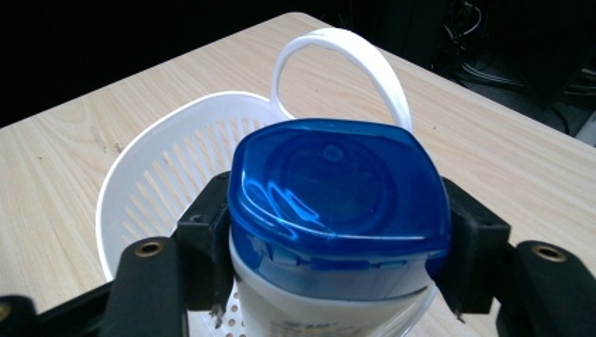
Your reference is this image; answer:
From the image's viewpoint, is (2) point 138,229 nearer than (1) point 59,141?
Yes

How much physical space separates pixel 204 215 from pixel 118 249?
83mm

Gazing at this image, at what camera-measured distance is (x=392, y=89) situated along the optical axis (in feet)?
0.304

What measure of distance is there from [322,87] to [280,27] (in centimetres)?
15.9

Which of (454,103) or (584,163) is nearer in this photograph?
(584,163)

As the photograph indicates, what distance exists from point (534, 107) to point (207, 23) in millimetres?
1387

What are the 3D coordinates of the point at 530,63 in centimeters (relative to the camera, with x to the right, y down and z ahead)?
(94.9, -42.6, 123.4)

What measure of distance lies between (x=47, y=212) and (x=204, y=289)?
261mm

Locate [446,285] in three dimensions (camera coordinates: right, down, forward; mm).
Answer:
(39, 31, 80)

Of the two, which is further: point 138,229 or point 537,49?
point 537,49

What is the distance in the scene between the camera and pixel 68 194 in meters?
0.266

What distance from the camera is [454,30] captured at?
1.318 metres

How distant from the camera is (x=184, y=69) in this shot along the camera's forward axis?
38.6cm

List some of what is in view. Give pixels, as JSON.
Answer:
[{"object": "blue-capped bottle", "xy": [338, 211]}]

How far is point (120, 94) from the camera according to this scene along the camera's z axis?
356 millimetres

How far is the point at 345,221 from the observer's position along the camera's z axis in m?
0.064

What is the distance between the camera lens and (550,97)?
113.2 centimetres

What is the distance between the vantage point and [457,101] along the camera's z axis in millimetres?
338
